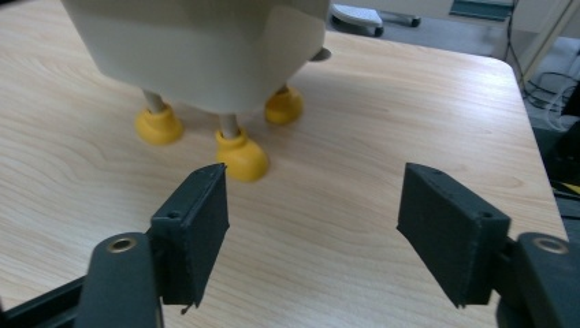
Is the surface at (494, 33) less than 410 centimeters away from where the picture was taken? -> yes
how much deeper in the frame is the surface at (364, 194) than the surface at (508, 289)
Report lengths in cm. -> The surface at (364, 194) is farther by 16.3 centimeters.
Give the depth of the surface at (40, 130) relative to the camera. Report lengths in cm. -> Close to 27.8 centimeters.
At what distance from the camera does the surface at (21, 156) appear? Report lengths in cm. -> The camera is 25.3 centimeters from the surface at (21, 156).
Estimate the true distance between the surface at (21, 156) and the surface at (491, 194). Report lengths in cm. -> That's roughly 38.9 centimeters.
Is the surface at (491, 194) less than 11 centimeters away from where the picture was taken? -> no
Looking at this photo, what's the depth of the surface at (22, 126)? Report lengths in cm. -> Its depth is about 28.2 centimeters.
